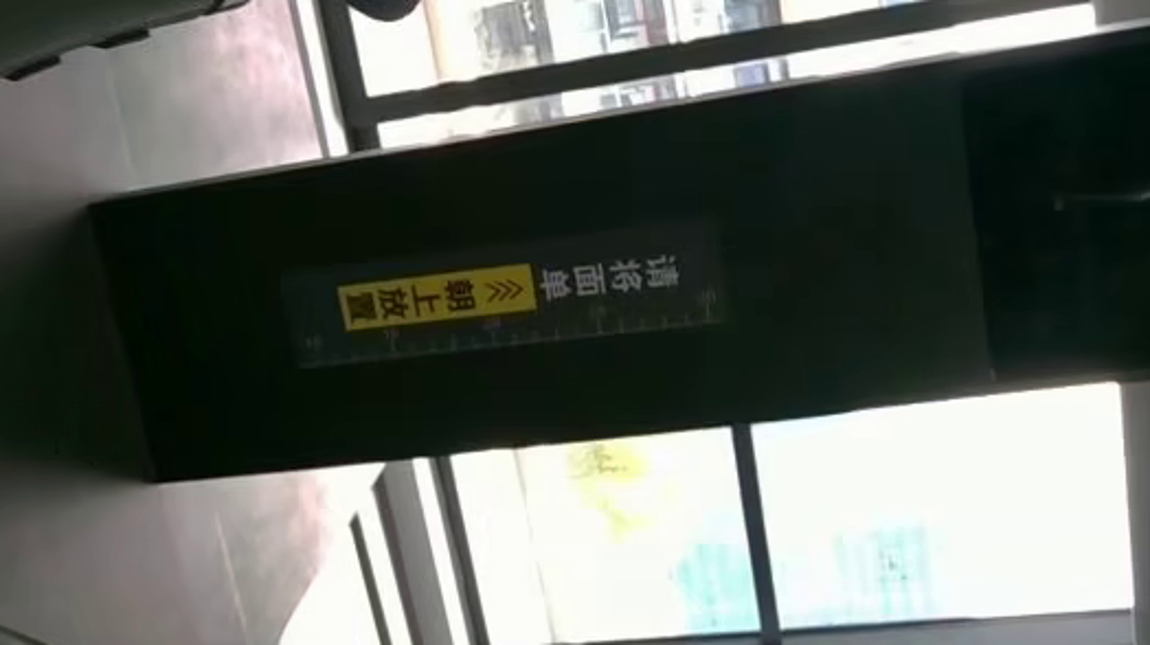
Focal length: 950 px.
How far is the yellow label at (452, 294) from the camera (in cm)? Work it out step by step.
True span ≈ 8.3 cm
Endpoints: (340, 307), (535, 286)
Span in pixels = sqrt((535 - 340)^2 + (307 - 286)^2) = 196 px
Depth = focal length * true span / span in pixels = 950 * 8.3 / 196 = 40.2 cm
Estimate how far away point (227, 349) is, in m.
0.409
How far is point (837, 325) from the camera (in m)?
0.366
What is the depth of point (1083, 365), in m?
0.352
